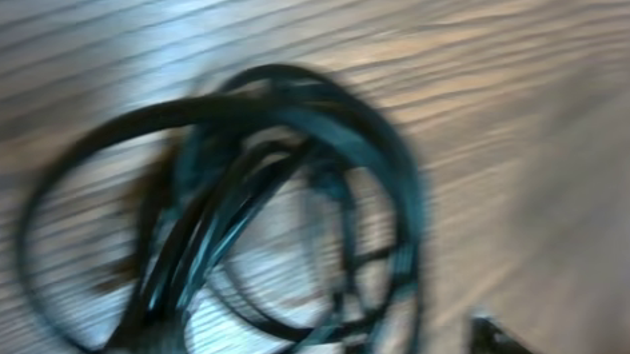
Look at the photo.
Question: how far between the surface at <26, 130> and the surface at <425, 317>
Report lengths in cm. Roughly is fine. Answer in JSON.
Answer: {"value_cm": 22}

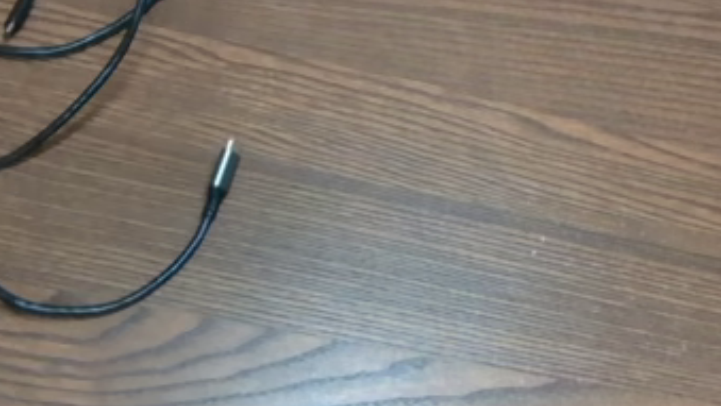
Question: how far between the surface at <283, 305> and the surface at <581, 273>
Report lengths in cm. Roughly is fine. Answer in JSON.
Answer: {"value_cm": 17}

